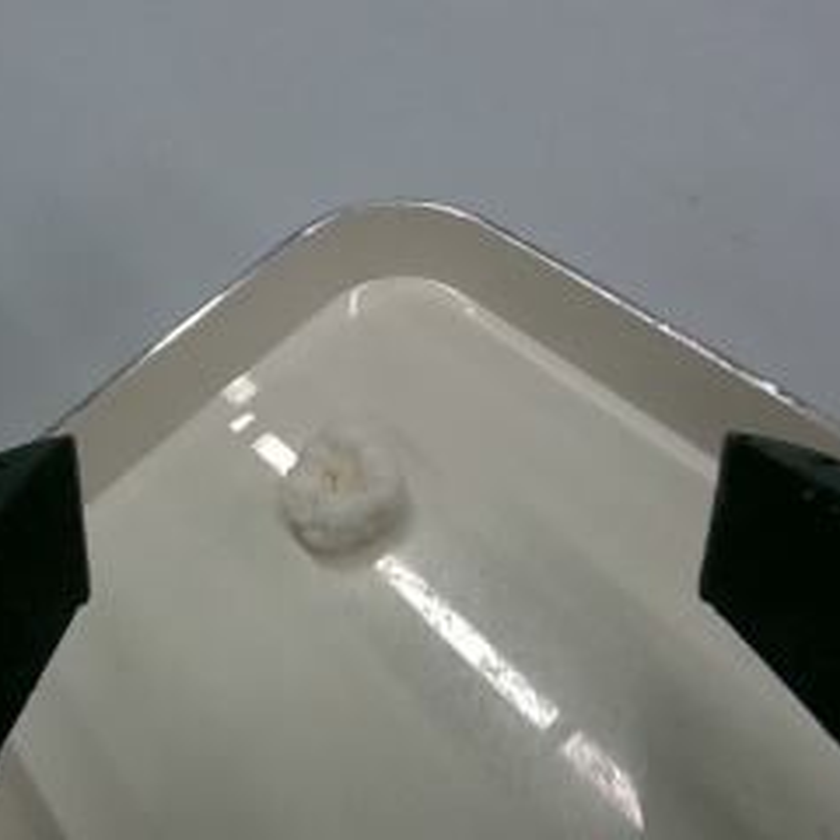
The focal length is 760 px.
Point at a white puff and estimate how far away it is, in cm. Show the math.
Position in the image: (344, 495)
Edges: (287, 518), (393, 457)
Apparent span = sqrt((393 - 287)^2 + (518 - 457)^2) = 122 px
Real span: about 2.3 cm
Depth = focal length * real span / apparent span = 760 * 2.3 / 122 = 14.3 cm
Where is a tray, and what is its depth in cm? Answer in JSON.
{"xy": [481, 680], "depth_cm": 12.9}
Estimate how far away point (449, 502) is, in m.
0.15
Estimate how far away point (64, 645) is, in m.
0.15
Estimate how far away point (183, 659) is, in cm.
14.1
